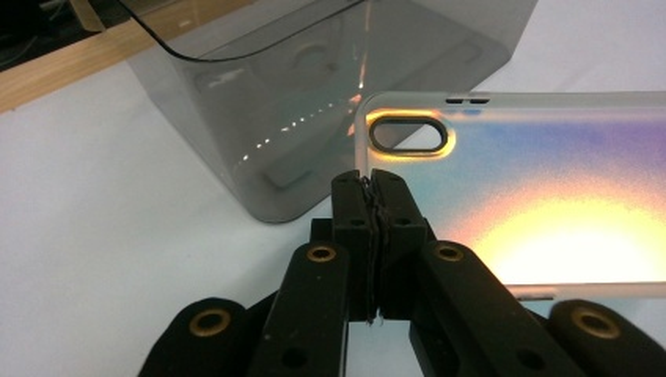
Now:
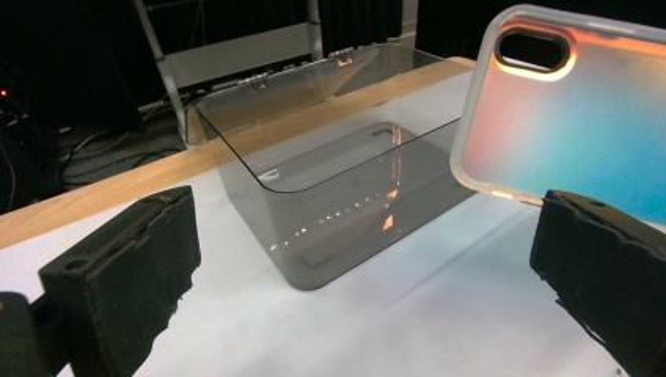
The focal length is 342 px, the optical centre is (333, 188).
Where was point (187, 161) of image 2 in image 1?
[89, 54]
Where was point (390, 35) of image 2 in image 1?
out of view
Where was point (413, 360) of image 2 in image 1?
hidden
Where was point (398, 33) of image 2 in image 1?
out of view
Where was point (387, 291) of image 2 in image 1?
hidden
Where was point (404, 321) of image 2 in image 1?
hidden
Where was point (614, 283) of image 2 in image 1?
on the gripper
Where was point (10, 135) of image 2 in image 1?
out of view
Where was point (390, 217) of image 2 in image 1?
hidden
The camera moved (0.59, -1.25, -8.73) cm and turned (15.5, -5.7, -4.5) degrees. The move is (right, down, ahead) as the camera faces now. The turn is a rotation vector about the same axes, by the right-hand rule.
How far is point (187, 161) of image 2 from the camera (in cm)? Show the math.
Match in image 1: (89, 54)
Lens distortion: small
Without the rotation = (89, 54) rotated by (-15.5, 5.7, 4.5) degrees = (157, 142)
Disparity in x = 157 - 187 = -30 px
Pixels from centre = 157 - 333 = -176 px
Depth = (focal length * move right - pixels from centre * move ahead) / disparity = (342 * 0.59 - (-176) * (-8.73)) / (-30) = (201.78 - 1536.48) / (-30) = -1334.7 / (-30) = 44.5 cm
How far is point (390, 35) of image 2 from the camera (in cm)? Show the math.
Match in image 1: out of view, so can't triangulate
Estimated depth ≈ 245.5 cm
